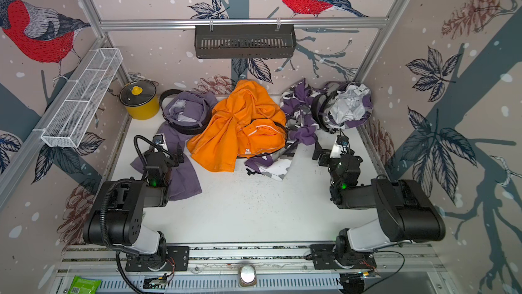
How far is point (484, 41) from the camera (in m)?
0.56
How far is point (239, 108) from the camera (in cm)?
106.5
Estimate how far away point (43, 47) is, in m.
0.70
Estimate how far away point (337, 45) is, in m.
1.06
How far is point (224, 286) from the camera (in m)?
0.70
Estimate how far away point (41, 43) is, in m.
0.70
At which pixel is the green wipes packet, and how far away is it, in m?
(81, 288), 0.688 m
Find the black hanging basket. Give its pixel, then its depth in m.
(220, 42), 1.082 m
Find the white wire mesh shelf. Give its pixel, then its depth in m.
(79, 99), 0.791 m
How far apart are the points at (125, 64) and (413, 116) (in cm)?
123.5
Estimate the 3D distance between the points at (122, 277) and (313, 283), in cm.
59.4
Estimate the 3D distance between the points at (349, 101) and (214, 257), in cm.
95.7
